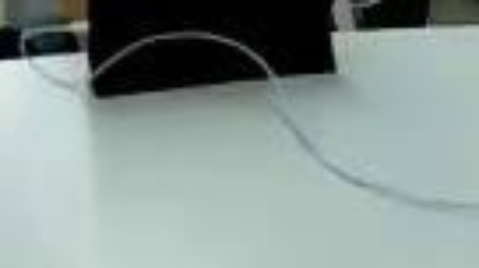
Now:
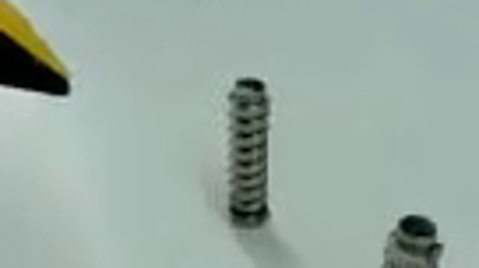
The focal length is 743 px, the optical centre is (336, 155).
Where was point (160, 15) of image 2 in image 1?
out of view
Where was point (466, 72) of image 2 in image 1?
out of view
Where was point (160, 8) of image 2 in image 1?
out of view
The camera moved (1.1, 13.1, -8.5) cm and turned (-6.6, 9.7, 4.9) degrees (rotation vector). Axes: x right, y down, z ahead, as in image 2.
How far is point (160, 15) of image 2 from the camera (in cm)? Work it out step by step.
Same point in image 1: out of view, so can't triangulate
Depth by eye ≈ 46.2 cm
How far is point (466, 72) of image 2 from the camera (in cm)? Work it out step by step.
Same point in image 1: out of view, so can't triangulate
Depth by eye ≈ 41.9 cm
